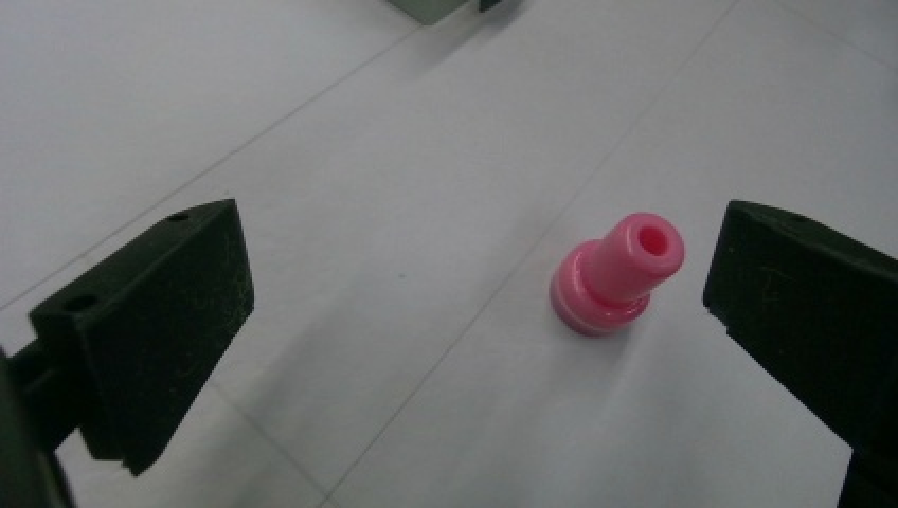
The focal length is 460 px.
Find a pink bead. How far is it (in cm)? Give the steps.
Position in the image: (615, 267)
Edge pixels: (558, 311), (680, 238)
Size in the image = √((680 - 558)² + (311 - 238)²) = 142 px
True size ≈ 3.8 cm
Depth = focal length × true size / size in the image = 460 × 3.8 / 142 = 12.3 cm
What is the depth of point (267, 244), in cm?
13.4
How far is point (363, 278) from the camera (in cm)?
13.3
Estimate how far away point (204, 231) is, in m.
0.07
